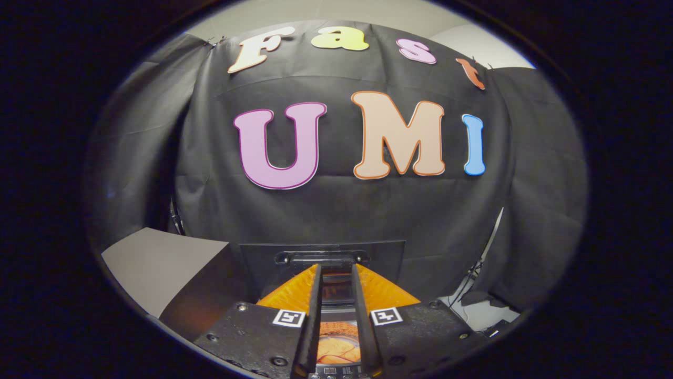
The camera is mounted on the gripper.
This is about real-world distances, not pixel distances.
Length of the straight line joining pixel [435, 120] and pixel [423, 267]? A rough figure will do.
68 centimetres
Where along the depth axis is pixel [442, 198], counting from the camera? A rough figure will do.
56 centimetres
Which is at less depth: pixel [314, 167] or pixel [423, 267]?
Pixel [314, 167]
